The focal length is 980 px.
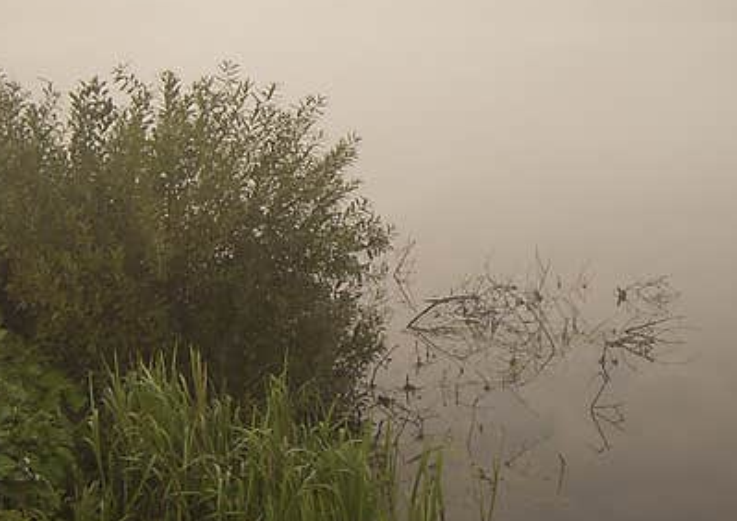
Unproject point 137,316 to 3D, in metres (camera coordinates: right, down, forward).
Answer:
(-3.31, 0.78, 15.20)

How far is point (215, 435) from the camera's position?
13.4 metres

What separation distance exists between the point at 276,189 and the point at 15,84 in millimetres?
4993

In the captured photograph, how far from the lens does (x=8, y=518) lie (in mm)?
10469

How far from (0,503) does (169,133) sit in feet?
21.4

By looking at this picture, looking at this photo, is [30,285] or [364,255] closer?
[30,285]

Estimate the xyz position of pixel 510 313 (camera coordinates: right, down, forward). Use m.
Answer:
(3.45, 1.28, 23.70)

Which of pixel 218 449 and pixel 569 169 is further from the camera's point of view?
pixel 569 169

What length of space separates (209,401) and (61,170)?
444 cm

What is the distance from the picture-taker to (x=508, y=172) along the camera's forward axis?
45.6 metres

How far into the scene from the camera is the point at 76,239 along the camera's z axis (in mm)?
15453

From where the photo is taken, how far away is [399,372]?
20344 mm

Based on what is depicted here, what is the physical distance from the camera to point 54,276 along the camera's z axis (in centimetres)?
1518

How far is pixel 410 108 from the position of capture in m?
75.3

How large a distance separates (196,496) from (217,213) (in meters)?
4.86

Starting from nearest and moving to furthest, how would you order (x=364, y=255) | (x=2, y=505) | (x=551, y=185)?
(x=2, y=505) < (x=364, y=255) < (x=551, y=185)

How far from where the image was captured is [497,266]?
2838 cm

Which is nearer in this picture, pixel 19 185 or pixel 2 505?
pixel 2 505

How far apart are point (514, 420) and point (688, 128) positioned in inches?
1943

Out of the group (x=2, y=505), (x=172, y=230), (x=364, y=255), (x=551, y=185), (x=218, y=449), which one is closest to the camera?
(x=2, y=505)

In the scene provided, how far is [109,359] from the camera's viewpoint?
607 inches

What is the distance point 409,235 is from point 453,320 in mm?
9375

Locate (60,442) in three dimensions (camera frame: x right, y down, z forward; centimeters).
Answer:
(-364, 215, 1284)
